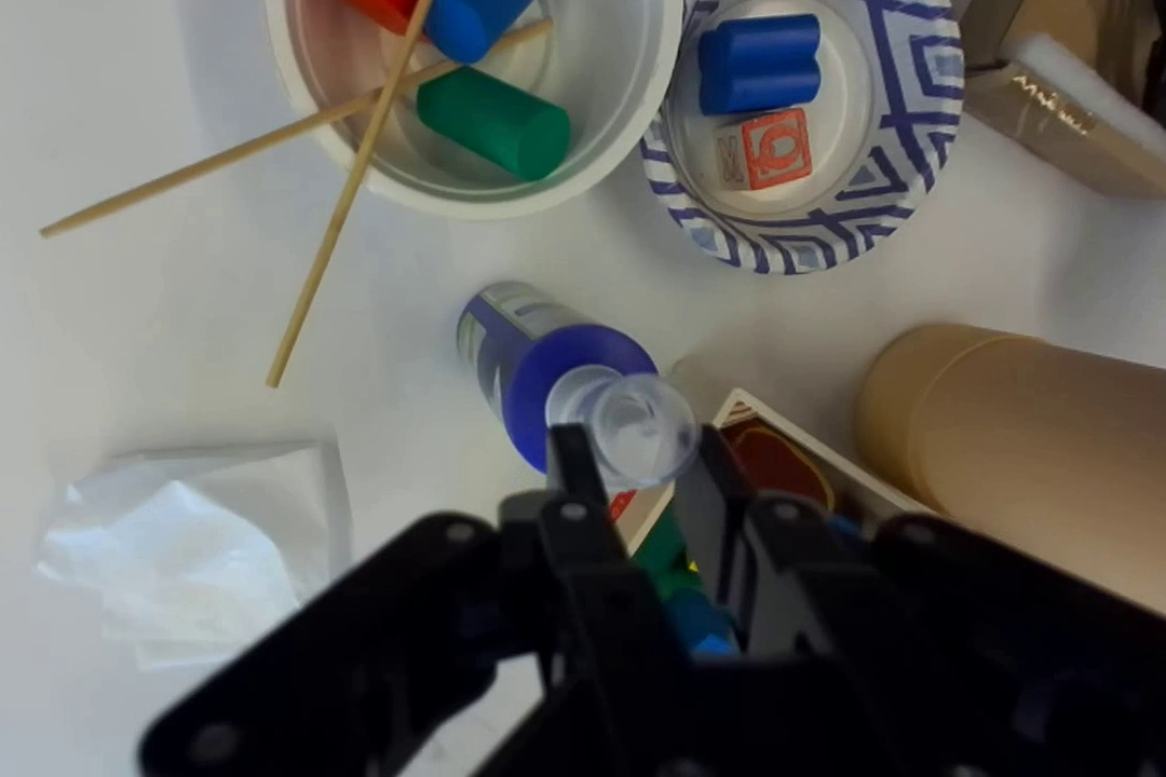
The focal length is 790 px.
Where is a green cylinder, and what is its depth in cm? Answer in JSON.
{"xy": [507, 125], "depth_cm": 30.3}
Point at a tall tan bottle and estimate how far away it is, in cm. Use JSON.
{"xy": [1012, 424], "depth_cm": 33.3}
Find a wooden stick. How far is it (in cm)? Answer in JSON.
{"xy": [364, 100], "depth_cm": 29.8}
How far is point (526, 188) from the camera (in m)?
0.319
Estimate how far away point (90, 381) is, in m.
0.361
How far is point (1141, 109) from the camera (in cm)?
39.7
